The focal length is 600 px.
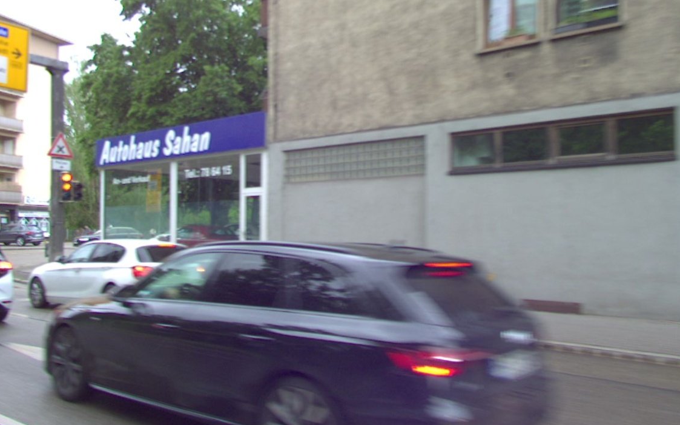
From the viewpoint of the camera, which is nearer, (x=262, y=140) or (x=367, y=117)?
(x=367, y=117)

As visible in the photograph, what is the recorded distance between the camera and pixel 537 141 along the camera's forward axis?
15.3 meters

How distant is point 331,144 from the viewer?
14.5m

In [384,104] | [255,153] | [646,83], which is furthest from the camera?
[255,153]

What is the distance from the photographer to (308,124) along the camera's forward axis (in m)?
14.9

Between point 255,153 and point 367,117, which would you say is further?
point 255,153

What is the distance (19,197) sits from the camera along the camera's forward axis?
48.5 metres

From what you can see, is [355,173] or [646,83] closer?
[646,83]

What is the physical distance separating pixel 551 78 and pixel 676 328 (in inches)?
186

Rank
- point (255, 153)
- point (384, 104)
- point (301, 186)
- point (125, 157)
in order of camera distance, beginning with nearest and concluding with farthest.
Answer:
point (384, 104)
point (301, 186)
point (255, 153)
point (125, 157)

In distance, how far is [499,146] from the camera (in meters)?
12.9

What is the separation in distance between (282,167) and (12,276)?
7229 millimetres

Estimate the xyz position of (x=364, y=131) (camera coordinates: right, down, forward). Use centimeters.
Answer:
(56, -180, 1387)

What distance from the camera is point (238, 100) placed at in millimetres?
27587

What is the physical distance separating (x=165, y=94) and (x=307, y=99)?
14.5 m

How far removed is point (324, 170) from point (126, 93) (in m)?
16.4

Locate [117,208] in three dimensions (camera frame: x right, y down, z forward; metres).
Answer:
(-24.57, -0.46, 66.11)

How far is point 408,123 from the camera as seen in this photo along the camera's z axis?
43.2ft

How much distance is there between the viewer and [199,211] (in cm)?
3271

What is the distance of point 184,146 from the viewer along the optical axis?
696 inches

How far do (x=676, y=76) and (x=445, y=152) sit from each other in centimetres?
430

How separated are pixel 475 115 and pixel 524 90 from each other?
1.06 meters

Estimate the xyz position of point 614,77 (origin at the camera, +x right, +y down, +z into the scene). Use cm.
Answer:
(478, -228, 1061)
